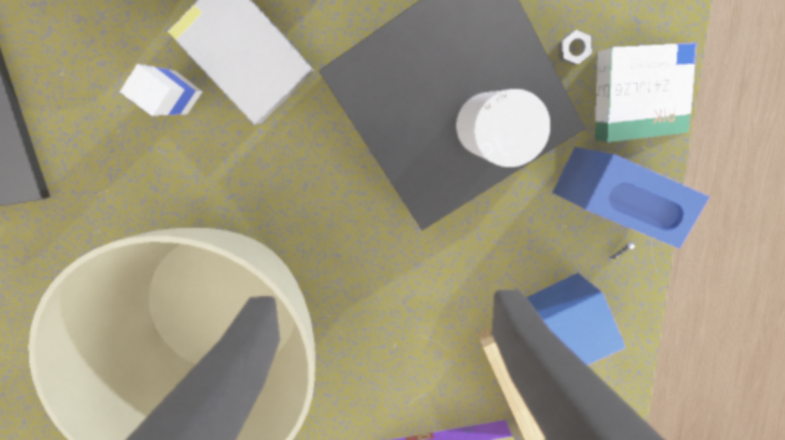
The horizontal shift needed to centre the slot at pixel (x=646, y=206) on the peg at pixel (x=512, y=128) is 96 millimeters.
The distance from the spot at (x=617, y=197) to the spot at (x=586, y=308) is 71 millimeters.
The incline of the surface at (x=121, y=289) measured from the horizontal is 75 deg.
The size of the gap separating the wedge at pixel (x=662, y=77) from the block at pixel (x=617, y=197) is 8 millimeters.
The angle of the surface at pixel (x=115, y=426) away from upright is 8 deg.
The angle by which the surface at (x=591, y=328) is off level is 0 deg.
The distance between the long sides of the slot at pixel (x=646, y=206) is 16 millimeters.
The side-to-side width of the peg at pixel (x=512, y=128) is 34 millimeters.
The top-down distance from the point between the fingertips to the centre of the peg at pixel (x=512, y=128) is 78 millimeters.
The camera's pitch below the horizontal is 78 deg.
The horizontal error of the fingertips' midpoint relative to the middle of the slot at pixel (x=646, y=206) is 146 millimeters.
